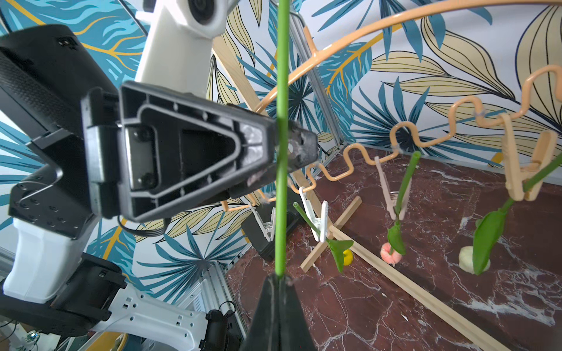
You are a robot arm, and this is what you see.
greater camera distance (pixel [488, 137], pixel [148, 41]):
pixel [488, 137]
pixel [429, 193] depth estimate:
21.3 in
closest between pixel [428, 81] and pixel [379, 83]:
pixel [428, 81]
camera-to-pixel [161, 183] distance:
3.9 in
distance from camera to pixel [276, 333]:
2.5 in
